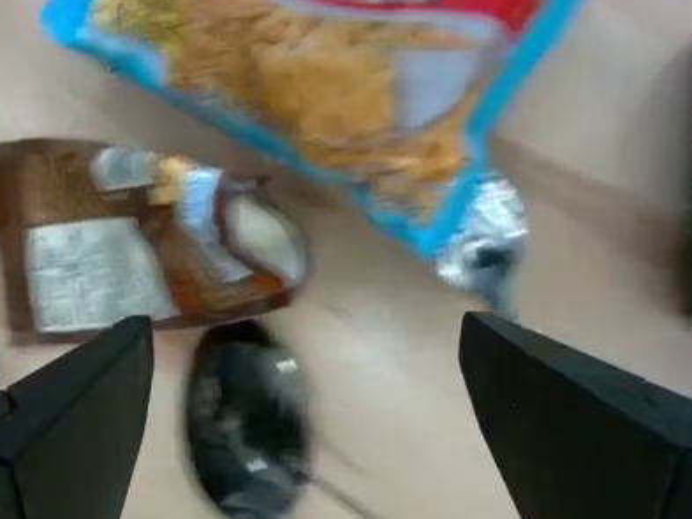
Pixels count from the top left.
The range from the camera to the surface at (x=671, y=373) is 0.186 m.
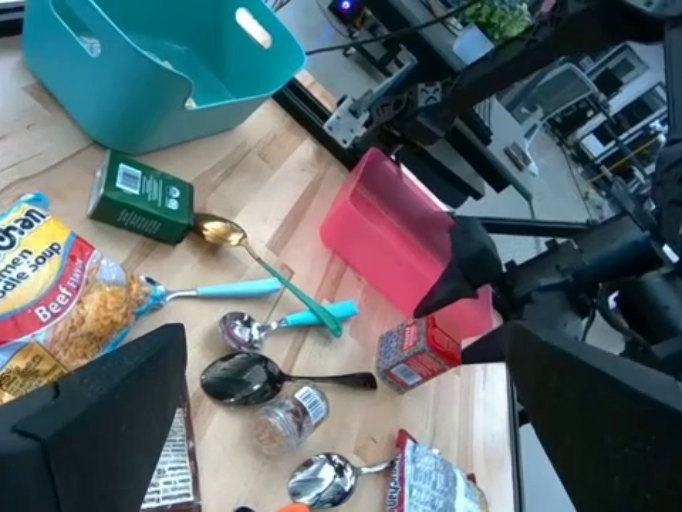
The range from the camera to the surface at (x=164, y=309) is 0.367 m.
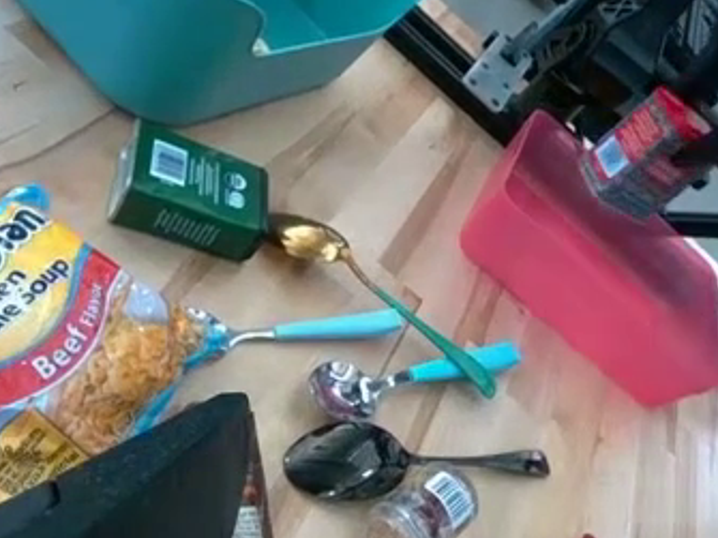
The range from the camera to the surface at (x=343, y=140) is 0.567 m.
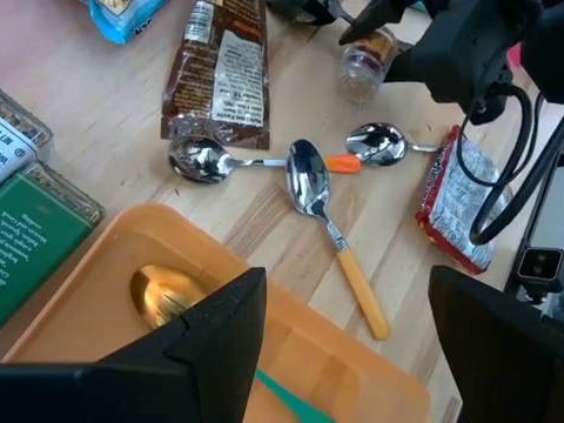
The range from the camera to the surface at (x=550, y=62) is 0.188 m.
